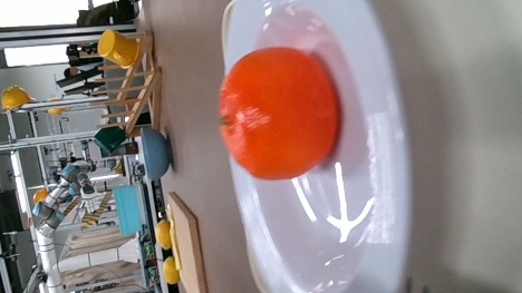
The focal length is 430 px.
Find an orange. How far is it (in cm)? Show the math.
Pixel: (279, 113)
Endpoints: (279, 47), (279, 179)
Size in the image = 179 - 47 = 132 px
Real size: about 7.3 cm
Depth = focal length * real size / size in the image = 430 * 7.3 / 132 = 23.8 cm
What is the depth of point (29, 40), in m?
1.317
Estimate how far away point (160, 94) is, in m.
1.054
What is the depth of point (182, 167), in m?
0.912
